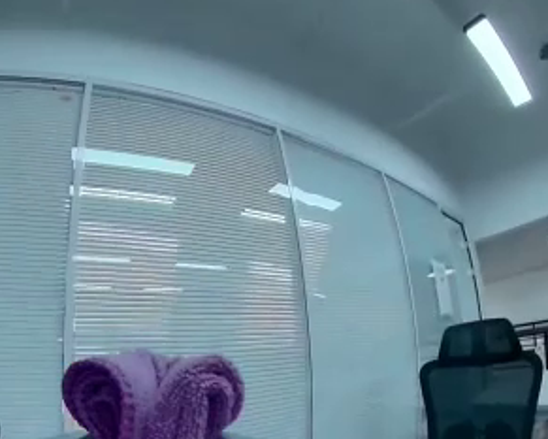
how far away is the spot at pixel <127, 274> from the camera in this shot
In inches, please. Around 37.4 in
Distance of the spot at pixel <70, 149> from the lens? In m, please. Around 1.020 m
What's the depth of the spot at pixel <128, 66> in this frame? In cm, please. Around 142.1 cm
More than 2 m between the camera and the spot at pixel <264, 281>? No
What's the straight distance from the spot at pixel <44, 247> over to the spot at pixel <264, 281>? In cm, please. Around 95.9 cm
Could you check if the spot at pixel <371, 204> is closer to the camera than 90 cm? No
